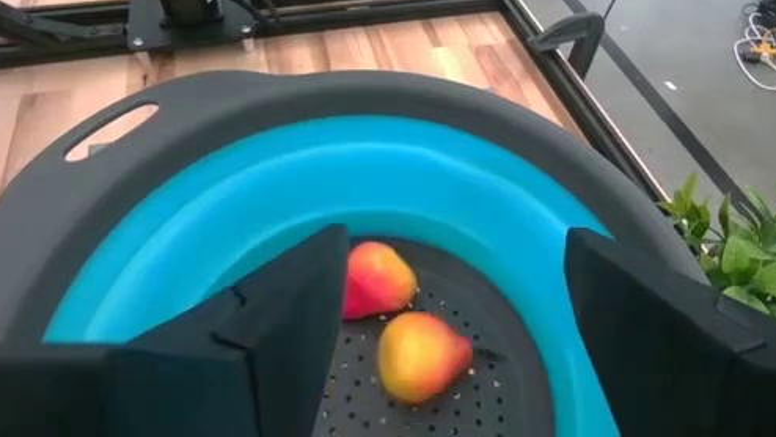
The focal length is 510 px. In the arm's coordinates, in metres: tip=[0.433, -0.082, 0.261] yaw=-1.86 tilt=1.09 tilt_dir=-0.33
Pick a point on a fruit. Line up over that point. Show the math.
Fruit: pixel (424, 352)
Spot straight below the gripper: (427, 379)
Error right in the image: about 0.000 m
Error up in the image: about 0.008 m
Image right, in the arm's axes = (cos(yaw), sin(yaw)) = (cos(-1.86), sin(-1.86)) = (-0.285, -0.958)
Image up, in the arm's axes = (-sin(yaw), cos(yaw)) = (0.958, -0.285)
Move = error right * image right + error up * image up = 0.000 * (-0.285, -0.958) + 0.008 * (0.958, -0.285) = (0.008, -0.002) m
New position = tip + move = (0.433, -0.082) + (0.008, -0.002) = (0.441, -0.084) m
Length of the move = sqrt(0.008^2 + (-0.002)^2) = 0.008 m
Already lined up (within 0.02 m)? 0.008 < 0.02, so yes
